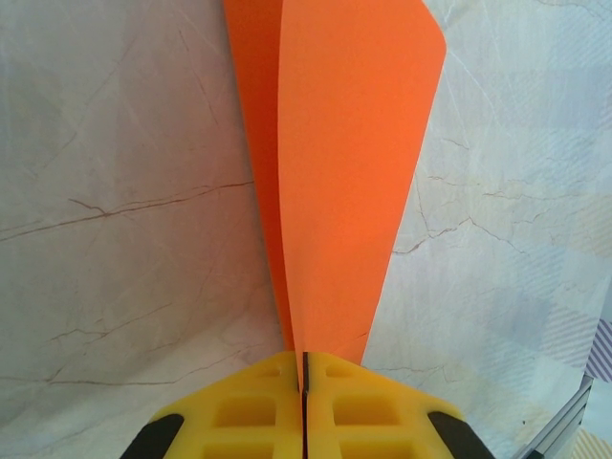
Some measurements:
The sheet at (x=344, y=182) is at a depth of 12.9 centimetres.
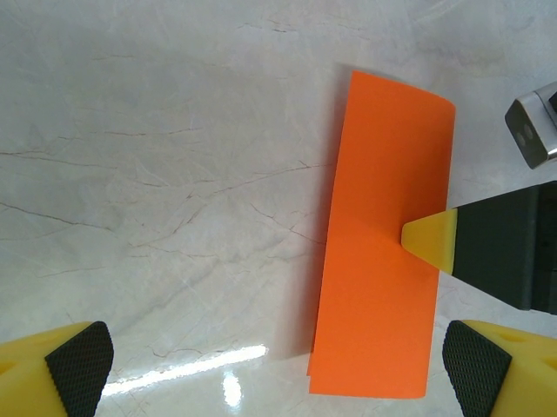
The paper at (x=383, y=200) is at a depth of 21.7 centimetres.
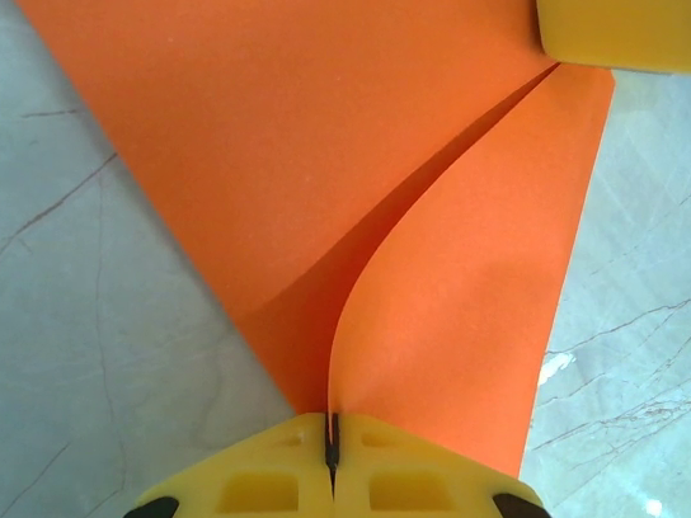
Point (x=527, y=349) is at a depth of 11.0 centimetres.
